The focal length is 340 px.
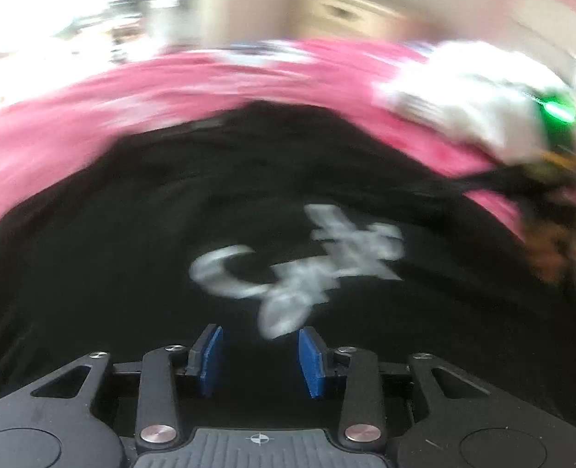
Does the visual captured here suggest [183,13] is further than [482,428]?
Yes

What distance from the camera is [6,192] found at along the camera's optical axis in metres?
0.273

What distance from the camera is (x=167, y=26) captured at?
4.752ft

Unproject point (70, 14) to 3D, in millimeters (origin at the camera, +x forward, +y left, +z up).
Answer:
(1398, 1212, 1299)

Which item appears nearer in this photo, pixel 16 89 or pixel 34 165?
pixel 34 165

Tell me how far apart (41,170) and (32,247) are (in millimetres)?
115

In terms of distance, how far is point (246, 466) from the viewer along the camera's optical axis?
47 millimetres

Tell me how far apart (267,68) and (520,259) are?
0.483 metres

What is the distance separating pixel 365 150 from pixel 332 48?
1.428ft

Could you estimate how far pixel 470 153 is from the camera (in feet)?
1.601

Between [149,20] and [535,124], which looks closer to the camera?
[535,124]

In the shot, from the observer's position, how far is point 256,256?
0.896 ft

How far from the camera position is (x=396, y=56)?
2.486ft

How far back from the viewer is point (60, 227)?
0.838 ft

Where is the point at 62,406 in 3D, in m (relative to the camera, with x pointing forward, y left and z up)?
(0.056, 0.049, -0.037)

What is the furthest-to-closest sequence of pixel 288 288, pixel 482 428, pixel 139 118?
pixel 139 118 → pixel 288 288 → pixel 482 428

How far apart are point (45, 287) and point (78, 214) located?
0.259 ft

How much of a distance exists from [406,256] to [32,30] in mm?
2399

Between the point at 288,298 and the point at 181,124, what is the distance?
0.256 m

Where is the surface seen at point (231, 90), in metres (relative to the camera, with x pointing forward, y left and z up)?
(0.465, 0.078, 0.208)

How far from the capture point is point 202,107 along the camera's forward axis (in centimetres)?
42.0

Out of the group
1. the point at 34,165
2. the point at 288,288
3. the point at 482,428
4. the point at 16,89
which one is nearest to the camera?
the point at 482,428

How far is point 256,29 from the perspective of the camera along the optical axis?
1450 millimetres
